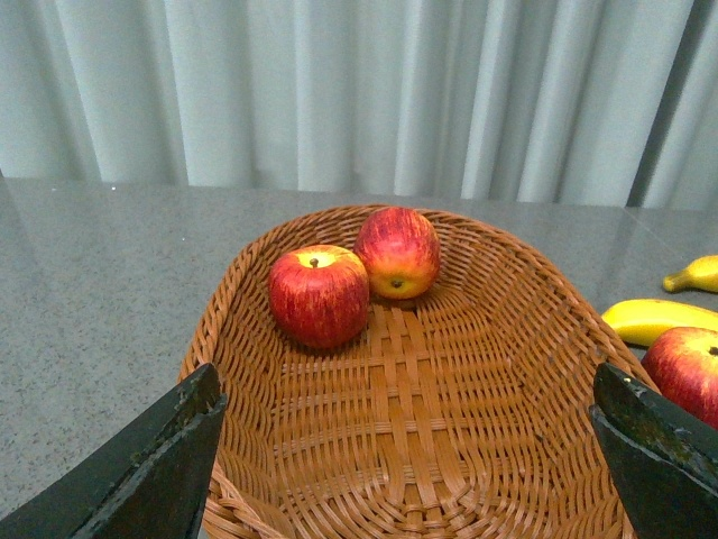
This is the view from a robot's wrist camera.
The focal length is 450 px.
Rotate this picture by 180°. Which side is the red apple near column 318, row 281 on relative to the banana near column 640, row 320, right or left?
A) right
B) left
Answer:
A) right
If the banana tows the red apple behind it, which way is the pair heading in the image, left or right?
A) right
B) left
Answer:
A) right
